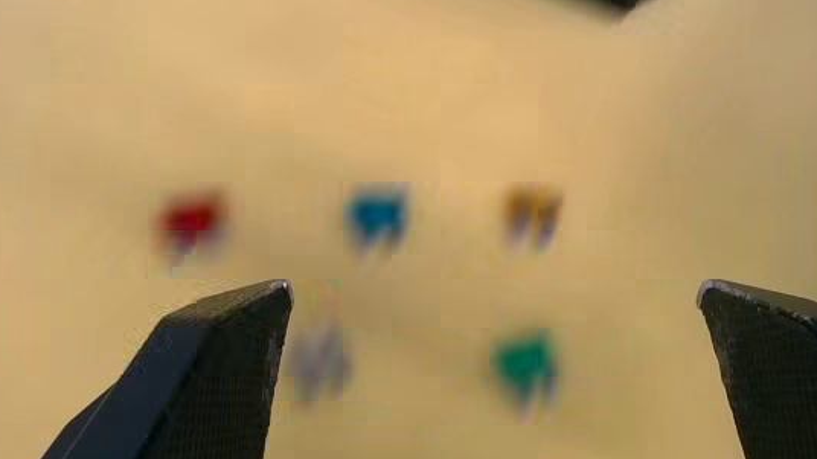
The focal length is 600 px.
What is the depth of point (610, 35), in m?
0.25
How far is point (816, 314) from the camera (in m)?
0.08
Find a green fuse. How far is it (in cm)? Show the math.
Position in the image: (526, 369)
Opposite edges: (518, 338), (538, 398)
Size in the image = √((538 - 518)² + (398 - 338)²) = 63 px
Actual size ≈ 1.9 cm
Depth = focal length × actual size / size in the image = 600 × 1.9 / 63 = 18.1 cm
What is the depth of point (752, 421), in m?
0.09
